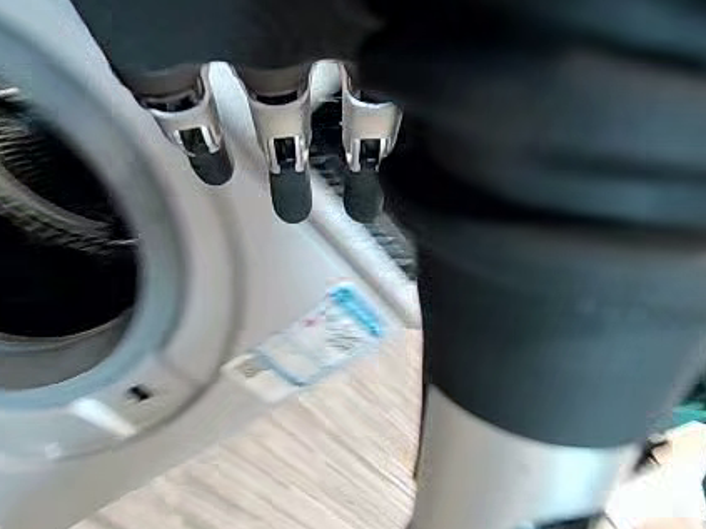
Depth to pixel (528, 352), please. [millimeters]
71 millimeters

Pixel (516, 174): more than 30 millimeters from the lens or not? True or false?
true

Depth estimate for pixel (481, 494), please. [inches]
3.4 inches

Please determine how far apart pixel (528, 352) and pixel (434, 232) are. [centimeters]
2.1 centimeters

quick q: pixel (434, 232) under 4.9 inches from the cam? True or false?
true

